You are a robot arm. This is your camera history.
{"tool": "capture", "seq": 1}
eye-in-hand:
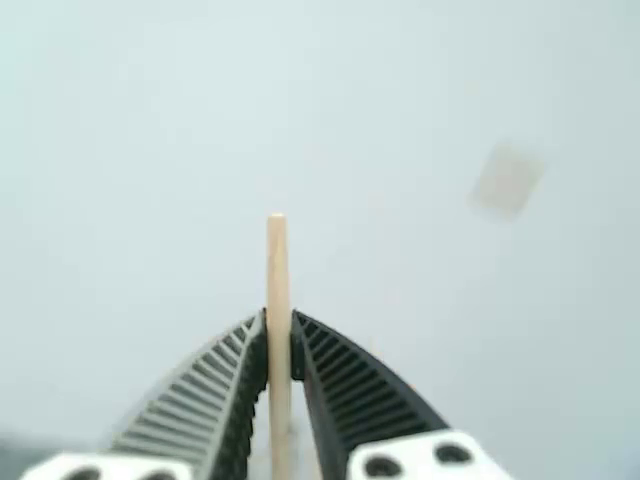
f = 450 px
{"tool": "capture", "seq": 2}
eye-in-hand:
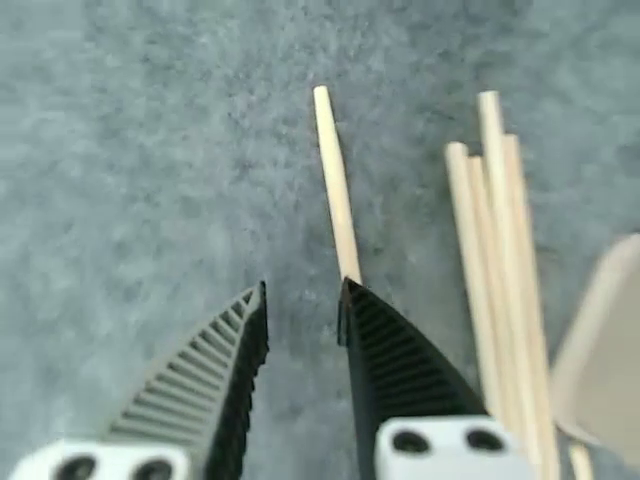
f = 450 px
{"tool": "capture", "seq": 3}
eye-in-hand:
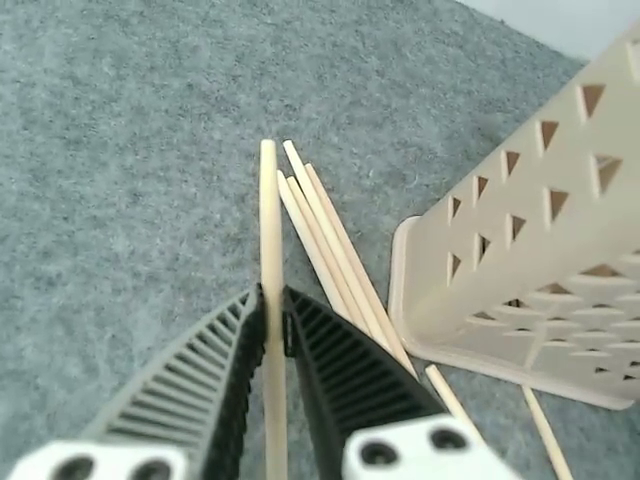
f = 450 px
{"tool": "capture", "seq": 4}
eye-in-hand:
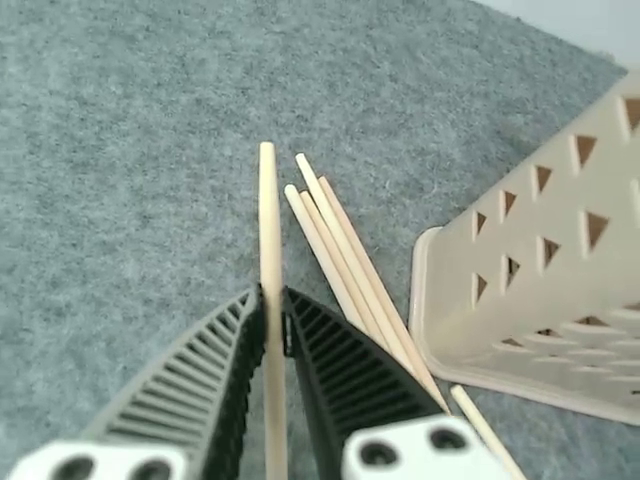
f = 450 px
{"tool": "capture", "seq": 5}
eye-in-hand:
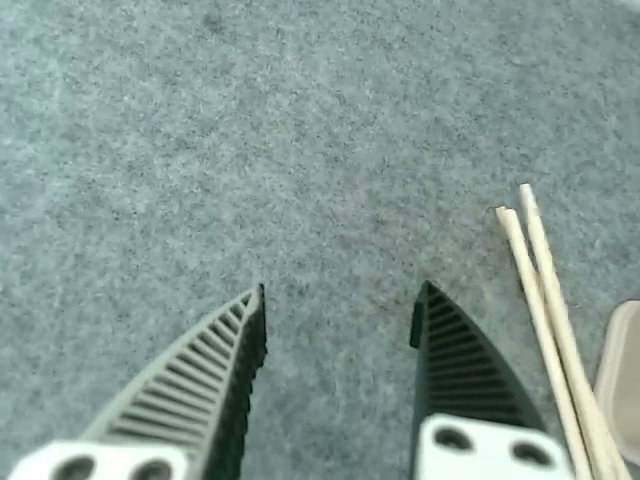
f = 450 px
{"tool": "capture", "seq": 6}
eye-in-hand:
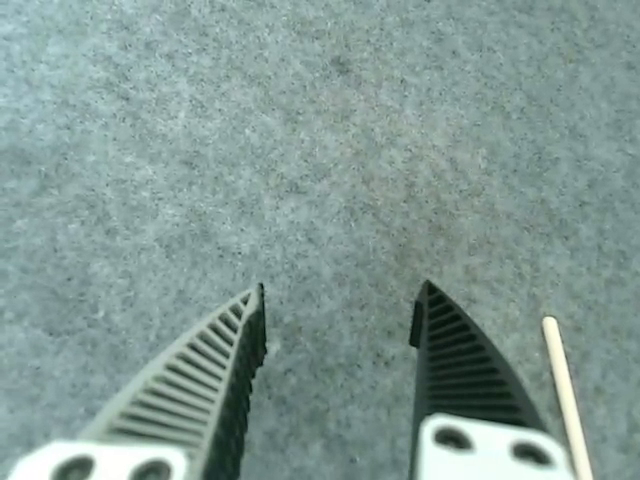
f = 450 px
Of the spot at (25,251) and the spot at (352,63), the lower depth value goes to the spot at (25,251).
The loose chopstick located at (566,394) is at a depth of 7.0 in.
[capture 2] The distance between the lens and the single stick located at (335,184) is 5.2 in.
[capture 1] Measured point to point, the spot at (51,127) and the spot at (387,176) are 12.1 in apart.
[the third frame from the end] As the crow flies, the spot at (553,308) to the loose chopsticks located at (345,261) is 3.4 in.
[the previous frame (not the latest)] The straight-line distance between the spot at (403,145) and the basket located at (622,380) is 5.2 in.
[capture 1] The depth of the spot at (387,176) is 17.1 in.
